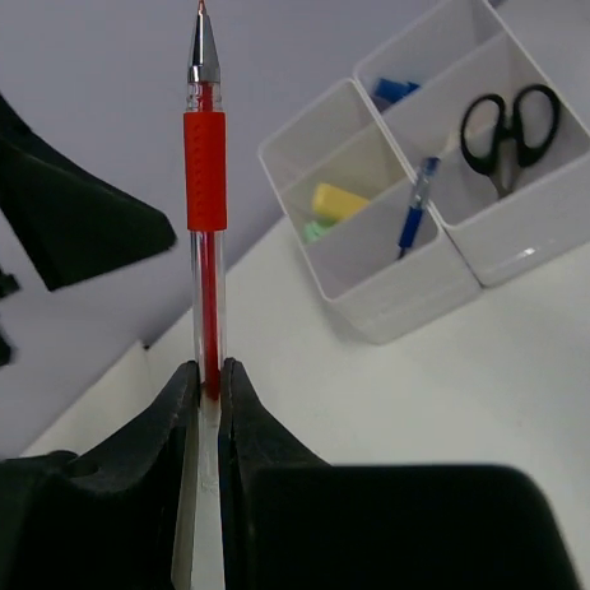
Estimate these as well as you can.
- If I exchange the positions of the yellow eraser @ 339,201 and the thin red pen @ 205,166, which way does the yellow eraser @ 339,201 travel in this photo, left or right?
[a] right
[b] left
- b
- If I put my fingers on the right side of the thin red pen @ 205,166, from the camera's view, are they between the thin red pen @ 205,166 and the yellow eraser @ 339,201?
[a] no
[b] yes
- b
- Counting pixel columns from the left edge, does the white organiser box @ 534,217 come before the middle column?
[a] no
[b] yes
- a
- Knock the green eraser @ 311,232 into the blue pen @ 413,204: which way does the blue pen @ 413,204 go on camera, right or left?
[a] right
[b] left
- a
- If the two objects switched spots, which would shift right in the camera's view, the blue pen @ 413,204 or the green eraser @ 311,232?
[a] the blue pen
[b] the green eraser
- b
